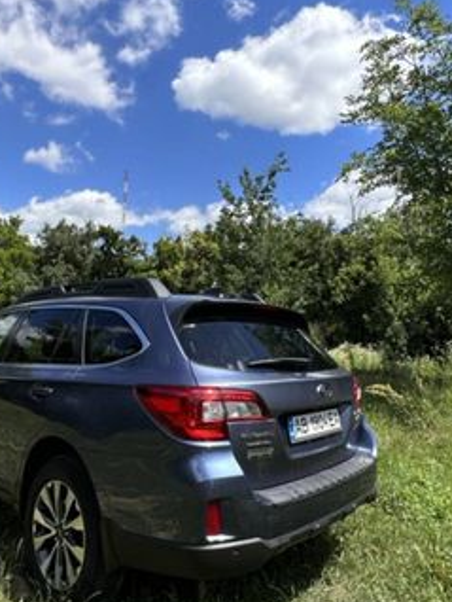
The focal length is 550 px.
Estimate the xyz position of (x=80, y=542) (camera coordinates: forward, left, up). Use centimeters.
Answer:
(291, 77, -127)

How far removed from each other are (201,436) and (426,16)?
9.91 metres

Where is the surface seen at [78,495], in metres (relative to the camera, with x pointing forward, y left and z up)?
(2.90, 0.78, -1.02)

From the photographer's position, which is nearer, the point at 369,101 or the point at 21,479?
the point at 21,479

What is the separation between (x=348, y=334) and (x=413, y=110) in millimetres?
18482

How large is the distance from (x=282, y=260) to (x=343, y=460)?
13115 millimetres

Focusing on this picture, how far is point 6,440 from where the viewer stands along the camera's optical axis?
11.6 ft

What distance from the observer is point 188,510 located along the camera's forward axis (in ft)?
7.94

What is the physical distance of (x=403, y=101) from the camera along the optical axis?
983 centimetres

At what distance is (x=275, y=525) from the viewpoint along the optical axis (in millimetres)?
2573

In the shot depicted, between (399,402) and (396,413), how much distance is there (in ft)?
1.03

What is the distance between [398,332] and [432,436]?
19.3m

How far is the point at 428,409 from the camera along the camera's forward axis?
637cm

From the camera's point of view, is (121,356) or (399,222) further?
(399,222)

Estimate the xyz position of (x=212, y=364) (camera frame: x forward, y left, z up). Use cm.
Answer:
(266, 7, -31)

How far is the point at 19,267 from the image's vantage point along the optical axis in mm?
41613

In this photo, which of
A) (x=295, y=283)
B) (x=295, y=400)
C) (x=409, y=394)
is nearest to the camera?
(x=295, y=400)

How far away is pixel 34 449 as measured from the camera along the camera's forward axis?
3271 mm

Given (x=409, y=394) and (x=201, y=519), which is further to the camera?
(x=409, y=394)

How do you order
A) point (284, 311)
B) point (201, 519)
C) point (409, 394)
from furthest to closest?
point (409, 394), point (284, 311), point (201, 519)

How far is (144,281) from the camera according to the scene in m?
3.22

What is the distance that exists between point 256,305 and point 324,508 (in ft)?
3.83

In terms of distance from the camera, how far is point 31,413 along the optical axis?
3299 millimetres
